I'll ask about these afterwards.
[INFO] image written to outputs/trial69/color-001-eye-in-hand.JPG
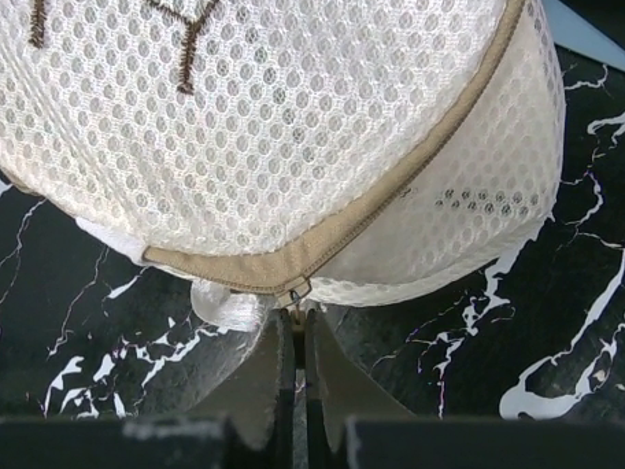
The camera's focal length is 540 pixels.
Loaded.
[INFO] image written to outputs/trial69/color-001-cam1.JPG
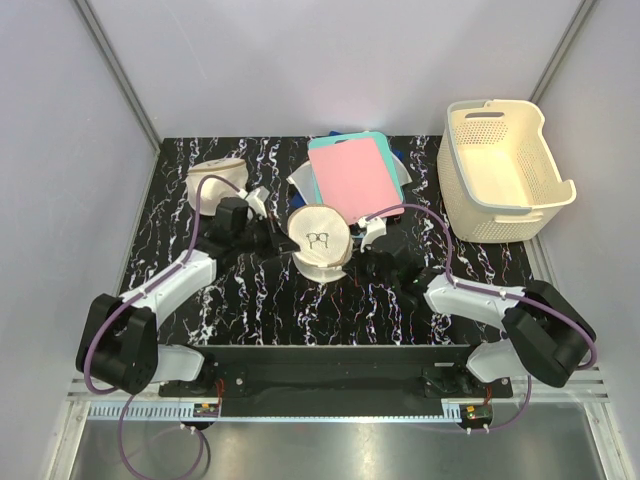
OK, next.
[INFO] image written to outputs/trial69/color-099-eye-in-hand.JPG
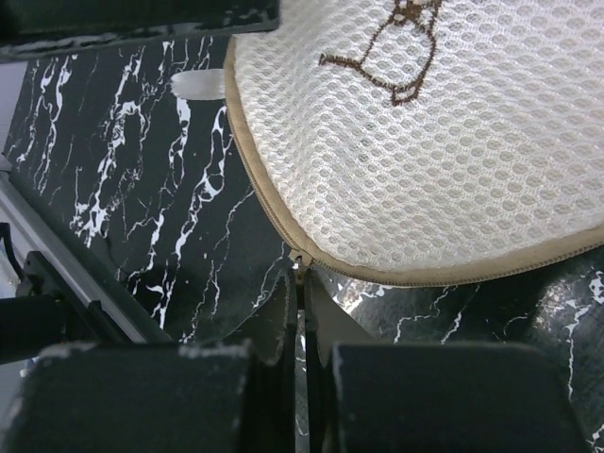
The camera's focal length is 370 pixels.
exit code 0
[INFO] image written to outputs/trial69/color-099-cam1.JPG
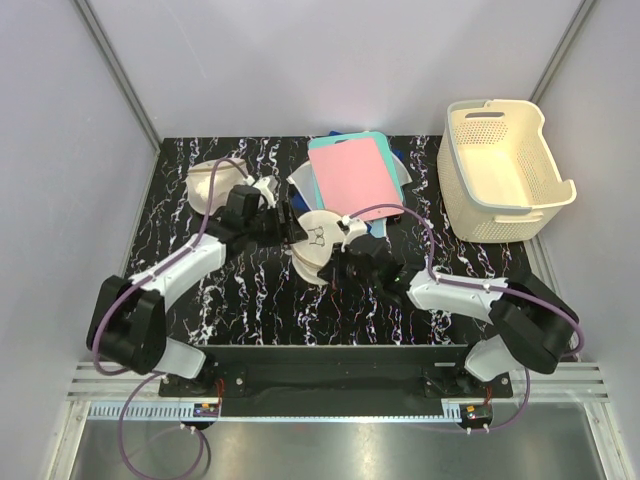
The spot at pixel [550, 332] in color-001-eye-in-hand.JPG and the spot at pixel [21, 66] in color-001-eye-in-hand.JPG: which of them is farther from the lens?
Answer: The spot at pixel [550, 332] in color-001-eye-in-hand.JPG
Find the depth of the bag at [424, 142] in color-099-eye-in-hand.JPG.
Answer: 11.8 cm
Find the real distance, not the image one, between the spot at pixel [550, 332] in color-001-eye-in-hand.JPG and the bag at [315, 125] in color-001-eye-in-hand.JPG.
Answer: 12.4 cm
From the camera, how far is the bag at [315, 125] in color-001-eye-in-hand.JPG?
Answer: 12.8 cm
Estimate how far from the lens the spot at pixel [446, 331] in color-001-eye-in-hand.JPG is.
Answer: 20.5 cm
